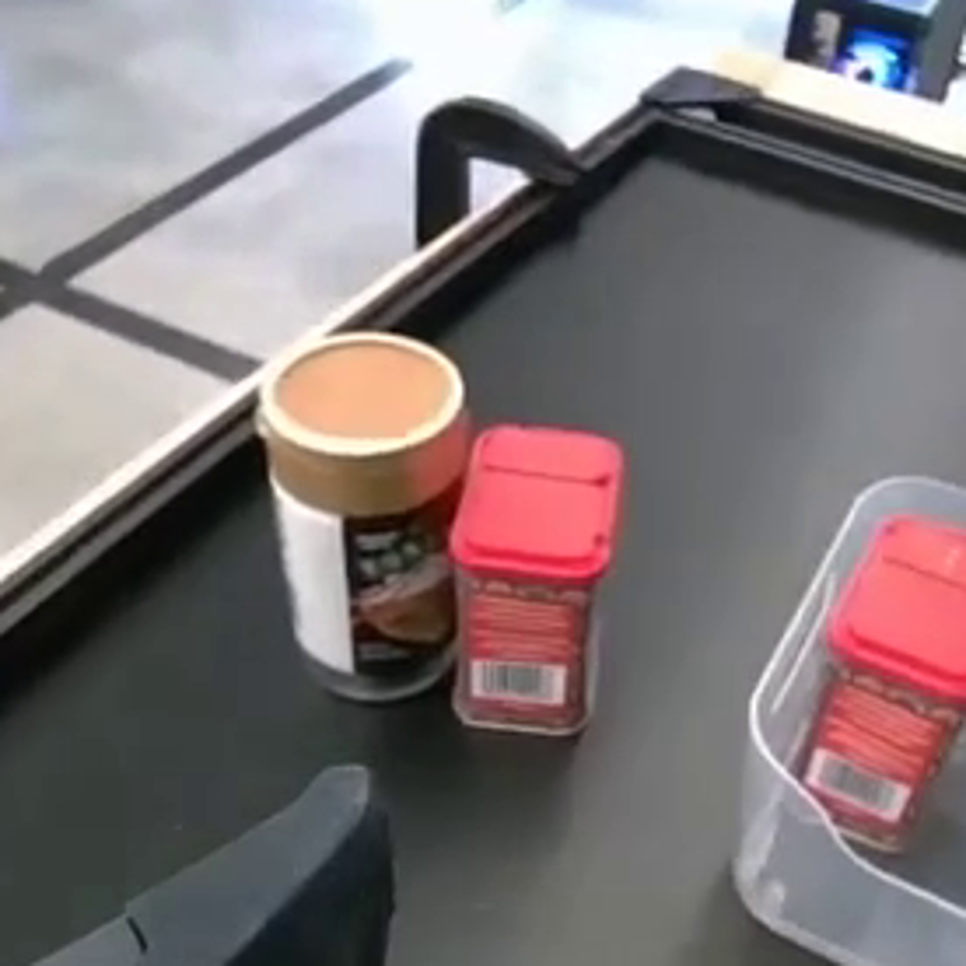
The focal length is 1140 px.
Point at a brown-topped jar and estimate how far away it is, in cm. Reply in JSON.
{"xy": [358, 407], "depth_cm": 36.5}
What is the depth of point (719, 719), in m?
0.428
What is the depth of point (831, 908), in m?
0.324
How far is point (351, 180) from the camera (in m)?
2.422
